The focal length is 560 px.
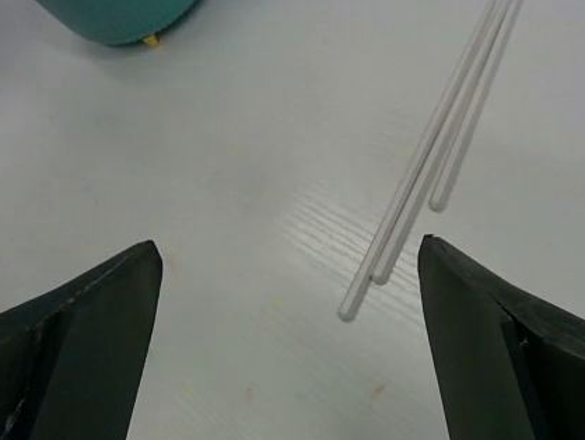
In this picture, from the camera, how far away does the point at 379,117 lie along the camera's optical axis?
340 mm

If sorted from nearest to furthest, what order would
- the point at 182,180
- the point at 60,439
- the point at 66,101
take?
the point at 60,439 → the point at 182,180 → the point at 66,101

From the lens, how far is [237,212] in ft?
1.155

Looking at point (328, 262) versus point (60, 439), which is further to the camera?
point (328, 262)

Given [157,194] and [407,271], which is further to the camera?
[157,194]

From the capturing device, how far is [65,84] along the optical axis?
447mm

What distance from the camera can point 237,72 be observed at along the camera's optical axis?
39.0 cm

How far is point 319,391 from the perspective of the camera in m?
0.299

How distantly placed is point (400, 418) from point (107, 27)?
32.4 cm

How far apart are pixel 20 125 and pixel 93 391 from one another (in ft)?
1.319

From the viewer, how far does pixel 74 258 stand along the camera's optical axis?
382mm

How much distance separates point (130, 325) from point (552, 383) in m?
0.089

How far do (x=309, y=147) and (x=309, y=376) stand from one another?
137mm

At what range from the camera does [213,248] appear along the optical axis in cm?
34.9

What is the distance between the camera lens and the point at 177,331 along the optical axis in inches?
13.34

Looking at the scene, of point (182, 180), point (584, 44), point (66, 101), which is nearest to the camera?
point (584, 44)

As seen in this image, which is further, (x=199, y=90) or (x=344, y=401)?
(x=199, y=90)

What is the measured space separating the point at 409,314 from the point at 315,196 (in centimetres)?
9.0

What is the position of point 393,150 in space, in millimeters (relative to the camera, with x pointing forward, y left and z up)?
(330, -61, 42)

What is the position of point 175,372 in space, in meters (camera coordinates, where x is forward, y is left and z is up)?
(0.330, 0.068, -0.088)

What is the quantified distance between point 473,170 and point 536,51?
0.280 feet

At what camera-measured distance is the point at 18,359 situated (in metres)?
0.080

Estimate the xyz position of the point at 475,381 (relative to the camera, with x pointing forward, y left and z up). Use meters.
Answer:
(0.103, -0.034, -0.030)
